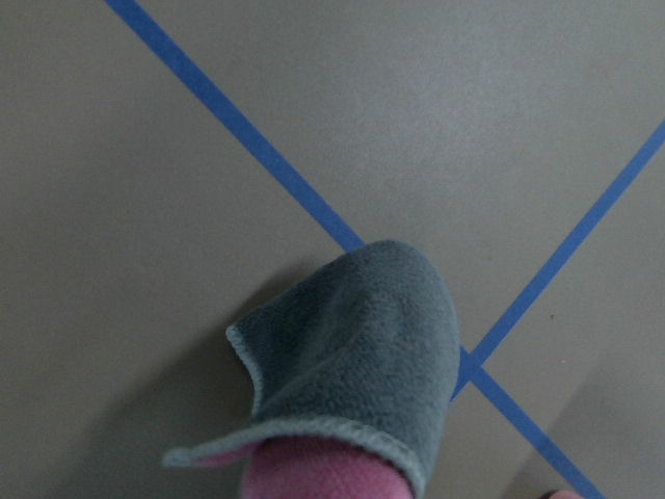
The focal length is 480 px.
What's the range from the camera to the spot at (577, 475)? Reply in plain English.
Answer: The camera is 28.8cm from the spot at (577, 475).
How far is the spot at (368, 208) from where the picture was taken? Reply in plain English.
Answer: Roughly 24.6cm.
Do you think the spot at (622, 323) or the spot at (17, 225) is closer to the camera? Reply in plain English.
Answer: Should be the spot at (17, 225).
Would you say the spot at (433, 206) sits under 10cm away from the camera? Yes or no?
Answer: No.
